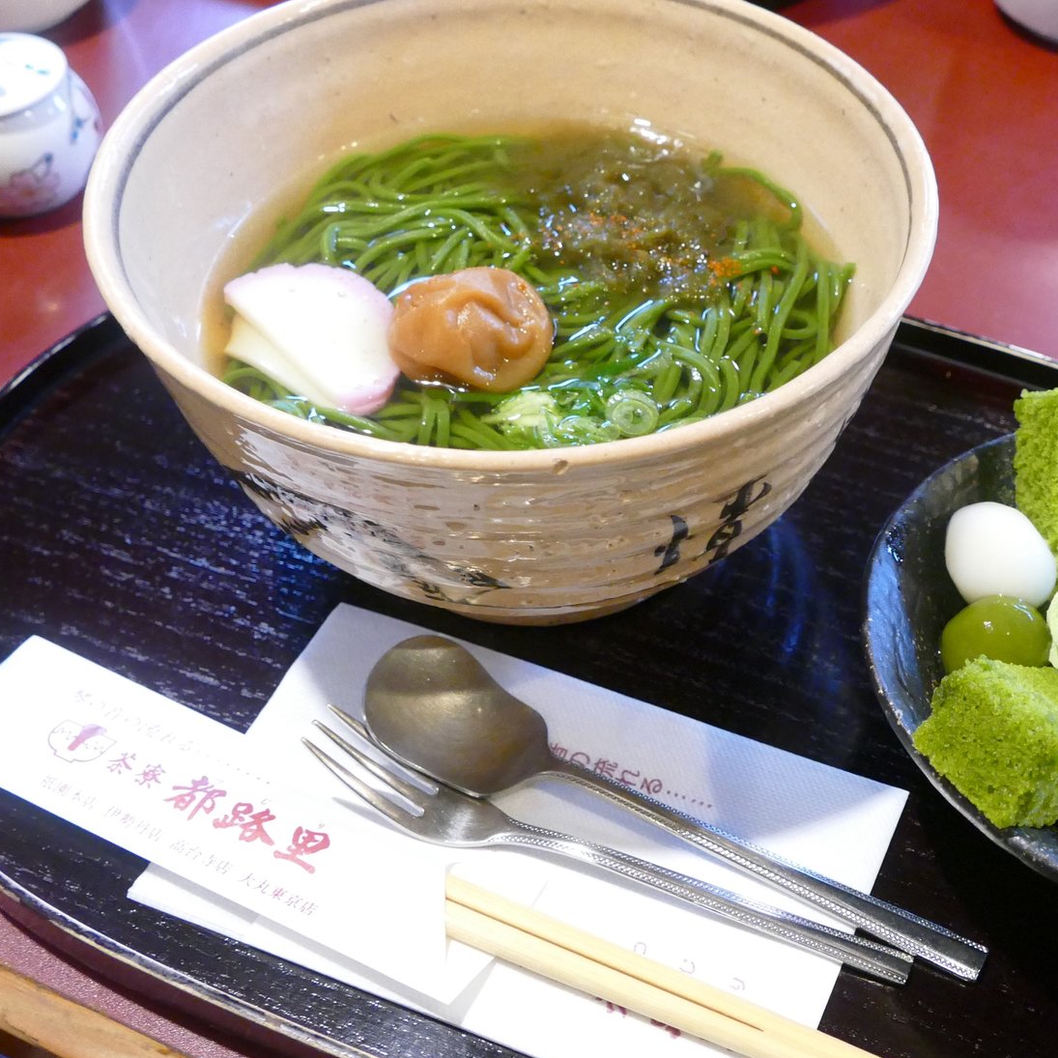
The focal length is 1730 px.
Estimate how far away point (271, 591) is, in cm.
43.2
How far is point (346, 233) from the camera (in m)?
0.451
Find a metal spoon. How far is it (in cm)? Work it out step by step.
Location: (517, 753)
Opposite edges: (367, 680), (979, 964)
Size in pixels = √((979 − 367)² + (964 − 680)²) = 675 px
Physical size ≈ 15.3 cm
Distance from the camera = focal length × physical size / size in pixels = 1730 × 15.3 / 675 = 39.2 cm
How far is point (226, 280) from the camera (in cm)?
43.4
